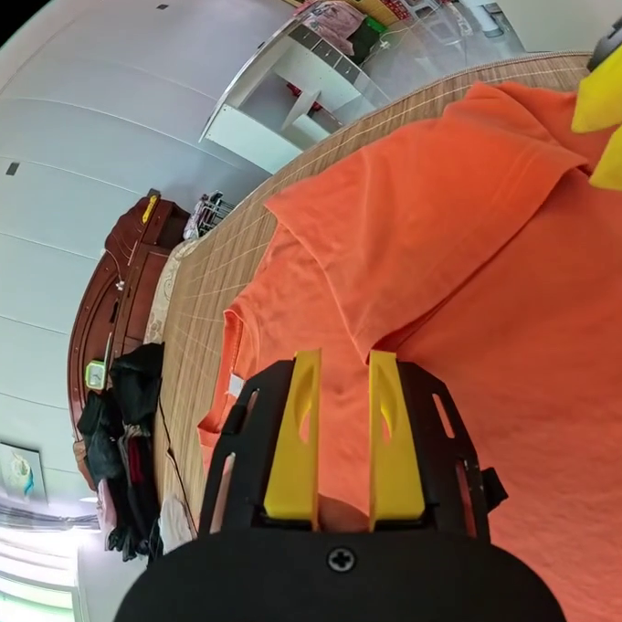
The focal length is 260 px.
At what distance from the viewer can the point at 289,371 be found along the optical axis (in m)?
0.106

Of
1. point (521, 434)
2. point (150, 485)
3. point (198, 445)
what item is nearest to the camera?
point (521, 434)

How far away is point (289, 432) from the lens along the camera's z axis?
0.256 feet

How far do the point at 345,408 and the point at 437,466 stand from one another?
16.7 cm

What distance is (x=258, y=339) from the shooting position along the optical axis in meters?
0.394

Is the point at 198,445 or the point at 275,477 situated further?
the point at 198,445

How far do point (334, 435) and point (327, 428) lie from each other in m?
0.012

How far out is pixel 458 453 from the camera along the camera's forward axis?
6.4cm

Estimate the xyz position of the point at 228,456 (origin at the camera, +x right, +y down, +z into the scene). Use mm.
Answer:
(-28, 45, 72)

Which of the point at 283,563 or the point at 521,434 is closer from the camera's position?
the point at 283,563

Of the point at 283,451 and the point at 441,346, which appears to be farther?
the point at 441,346

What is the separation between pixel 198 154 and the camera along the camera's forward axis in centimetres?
225.7

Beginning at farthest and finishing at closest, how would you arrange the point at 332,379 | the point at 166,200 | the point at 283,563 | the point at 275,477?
the point at 166,200
the point at 332,379
the point at 275,477
the point at 283,563

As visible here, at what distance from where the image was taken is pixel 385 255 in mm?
220

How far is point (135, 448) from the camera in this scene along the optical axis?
4.250 feet

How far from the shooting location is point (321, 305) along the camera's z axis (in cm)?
29.5

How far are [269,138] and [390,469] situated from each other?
2.171m

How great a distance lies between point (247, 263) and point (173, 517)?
71.3 centimetres

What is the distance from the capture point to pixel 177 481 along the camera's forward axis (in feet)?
2.044

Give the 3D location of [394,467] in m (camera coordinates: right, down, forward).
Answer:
(0.024, 0.045, 0.063)

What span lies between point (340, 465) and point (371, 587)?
19.2 centimetres

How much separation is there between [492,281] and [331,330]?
0.536 feet

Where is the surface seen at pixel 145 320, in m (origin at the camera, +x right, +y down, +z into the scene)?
(-1.297, 0.019, 1.833)
